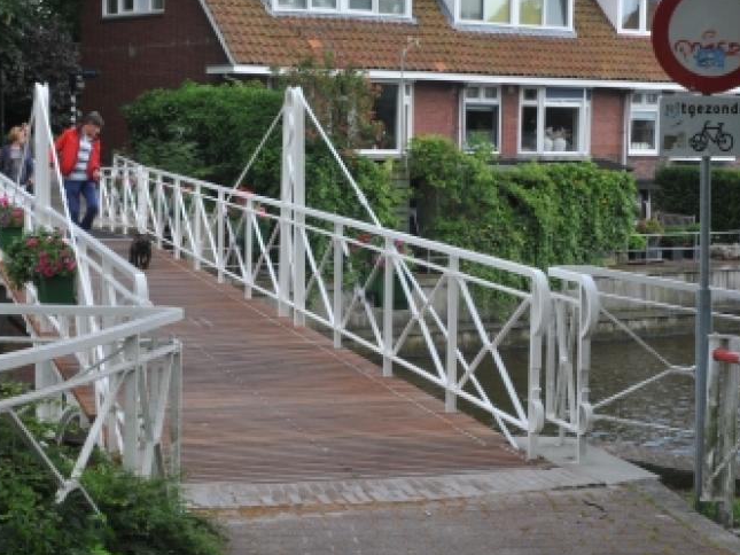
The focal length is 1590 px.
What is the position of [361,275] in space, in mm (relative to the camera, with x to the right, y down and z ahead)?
(-119, -25, 23596)

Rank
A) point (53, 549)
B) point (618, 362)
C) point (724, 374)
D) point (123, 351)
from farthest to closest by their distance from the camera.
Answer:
1. point (618, 362)
2. point (724, 374)
3. point (123, 351)
4. point (53, 549)

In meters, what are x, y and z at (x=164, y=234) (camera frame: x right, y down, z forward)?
(-2.92, -0.61, 22.73)

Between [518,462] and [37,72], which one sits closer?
[518,462]

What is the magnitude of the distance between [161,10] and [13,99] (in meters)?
6.33

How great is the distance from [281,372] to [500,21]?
2695 cm

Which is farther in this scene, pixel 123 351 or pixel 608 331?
pixel 608 331

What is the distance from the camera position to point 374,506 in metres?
8.07

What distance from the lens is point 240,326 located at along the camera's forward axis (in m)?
14.7

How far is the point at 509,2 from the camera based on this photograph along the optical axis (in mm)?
38277

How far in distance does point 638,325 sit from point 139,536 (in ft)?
92.6

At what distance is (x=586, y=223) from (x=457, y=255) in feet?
72.4

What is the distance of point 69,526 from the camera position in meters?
5.83

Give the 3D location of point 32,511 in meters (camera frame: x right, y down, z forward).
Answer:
(-1.17, 0.81, 5.51)

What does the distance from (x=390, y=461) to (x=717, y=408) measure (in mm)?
2002

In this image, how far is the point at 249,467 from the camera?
9.07m

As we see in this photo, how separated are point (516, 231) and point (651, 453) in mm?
19306

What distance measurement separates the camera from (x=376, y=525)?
7632 millimetres

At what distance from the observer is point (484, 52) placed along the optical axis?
122 ft

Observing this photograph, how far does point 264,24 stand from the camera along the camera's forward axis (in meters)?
34.1

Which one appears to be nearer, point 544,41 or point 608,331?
point 608,331

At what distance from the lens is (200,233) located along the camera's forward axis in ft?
63.1

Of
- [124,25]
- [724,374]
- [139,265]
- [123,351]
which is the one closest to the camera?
[123,351]
